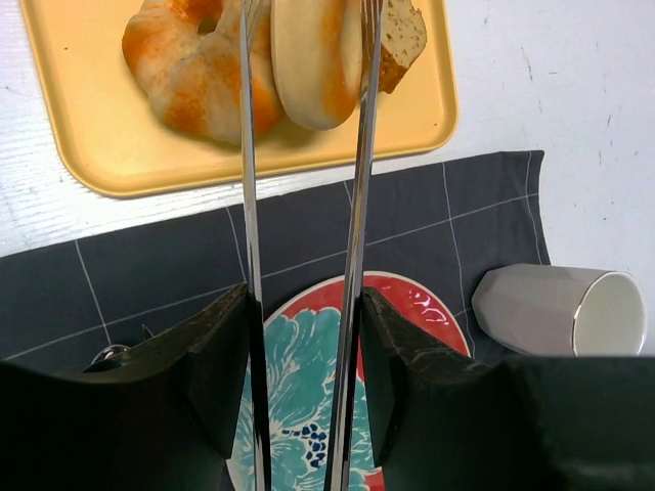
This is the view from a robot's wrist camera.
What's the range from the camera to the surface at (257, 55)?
around 229 mm
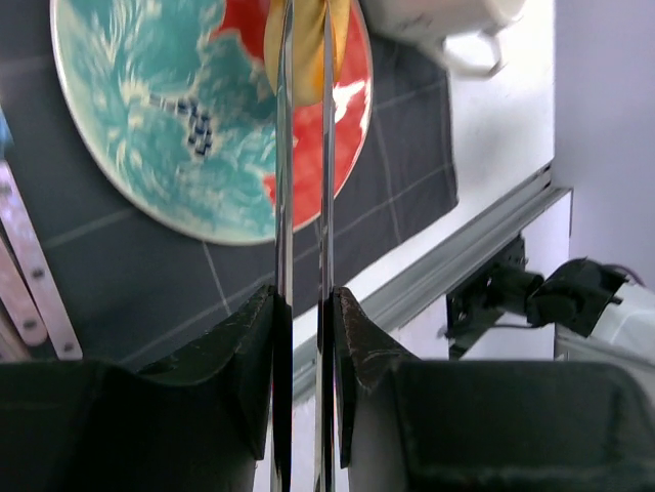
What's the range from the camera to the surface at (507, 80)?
around 507 mm
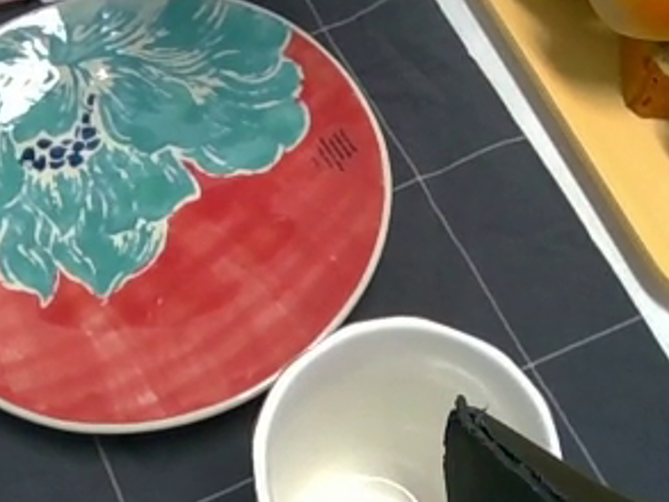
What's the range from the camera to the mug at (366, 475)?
around 274 mm
